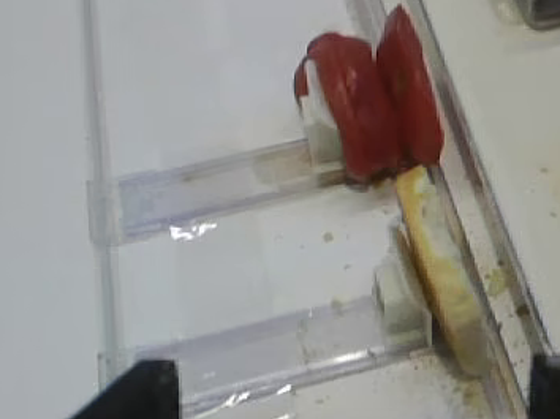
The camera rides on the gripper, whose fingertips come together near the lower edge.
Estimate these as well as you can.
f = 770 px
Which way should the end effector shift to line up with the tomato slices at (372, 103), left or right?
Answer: right
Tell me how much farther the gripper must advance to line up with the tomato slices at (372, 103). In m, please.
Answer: 0.265
